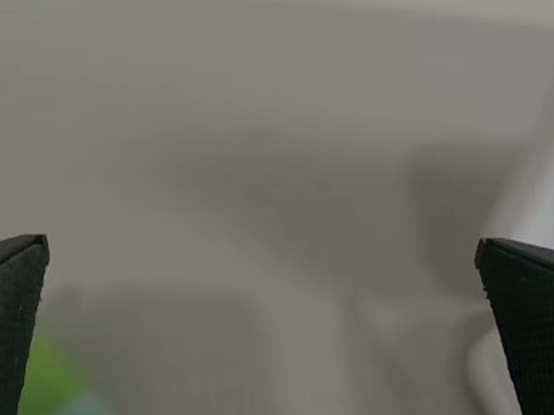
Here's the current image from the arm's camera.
The distance between the camera and the spot at pixel 16,394 comes out to 3 in.
Looking at the spot at pixel 2,306 and the spot at pixel 310,316, the one further back is the spot at pixel 310,316.
The depth of the spot at pixel 553,258 is 4 in.
The range from the camera to the spot at pixel 4,296 is 3 in.
Measured in 3D, the distance from the spot at pixel 553,258 to the spot at pixel 4,309 is 3 in.
The photo places the spot at pixel 16,386 at a depth of 3 in.
From the look of it, the spot at pixel 4,309 is 3 in from the camera.
